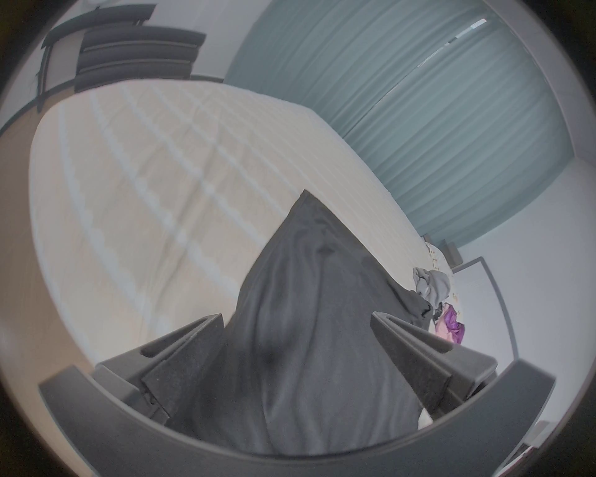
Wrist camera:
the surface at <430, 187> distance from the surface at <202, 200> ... 1.75 m
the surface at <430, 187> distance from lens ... 1.20 m
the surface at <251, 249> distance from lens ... 0.21 m
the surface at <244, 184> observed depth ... 0.25 m
